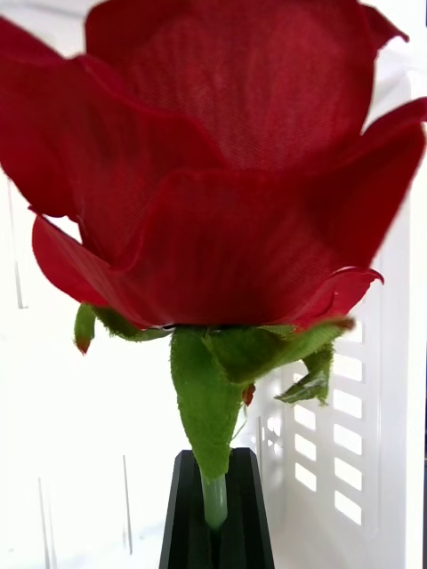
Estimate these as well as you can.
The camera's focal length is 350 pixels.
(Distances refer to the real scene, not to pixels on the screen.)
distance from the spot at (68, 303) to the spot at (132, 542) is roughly 17.3cm
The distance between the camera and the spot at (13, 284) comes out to 19.5cm.
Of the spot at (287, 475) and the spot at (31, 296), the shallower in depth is the spot at (31, 296).
